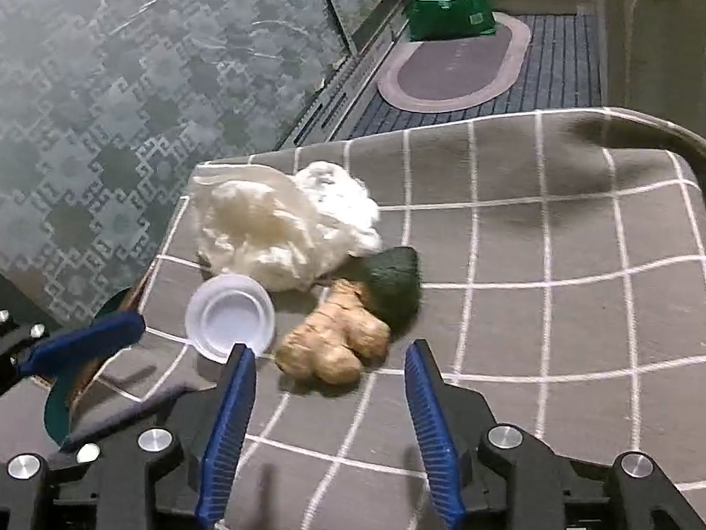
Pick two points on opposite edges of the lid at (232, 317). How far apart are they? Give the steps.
Actual size ≈ 4.2 cm
Endpoints: (184, 323), (275, 312)
Size in pixels = √((275 - 184)² + (323 - 312)²) = 92 px
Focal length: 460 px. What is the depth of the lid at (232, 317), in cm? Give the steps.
Depth = focal length × actual size / size in pixels = 460 × 4.2 / 92 = 21.0 cm
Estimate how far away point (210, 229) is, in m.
0.219
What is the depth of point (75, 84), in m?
0.520
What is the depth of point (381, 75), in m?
1.176
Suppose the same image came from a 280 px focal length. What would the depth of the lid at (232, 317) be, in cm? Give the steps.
Depth = focal length × actual size / size in pixels = 280 × 4.2 / 92 = 12.8 cm
